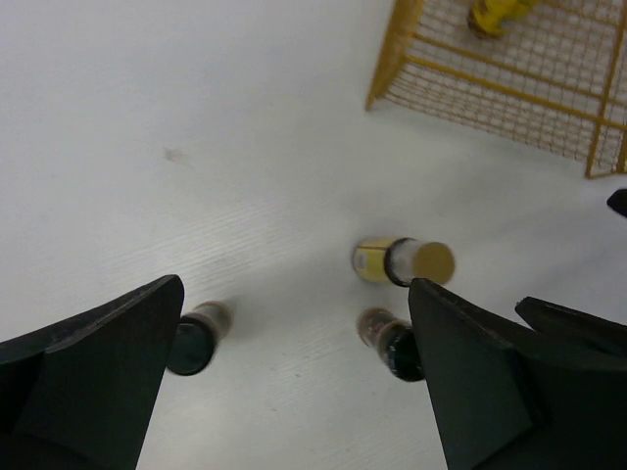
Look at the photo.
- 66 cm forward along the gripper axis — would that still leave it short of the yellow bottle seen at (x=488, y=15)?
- no
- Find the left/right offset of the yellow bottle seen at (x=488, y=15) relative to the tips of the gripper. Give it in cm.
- Roughly 16.3 cm right for the yellow bottle seen at (x=488, y=15).
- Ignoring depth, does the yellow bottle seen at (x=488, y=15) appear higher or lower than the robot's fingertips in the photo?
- The yellow bottle seen at (x=488, y=15) is higher in the photo.
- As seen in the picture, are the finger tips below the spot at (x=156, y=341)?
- No.
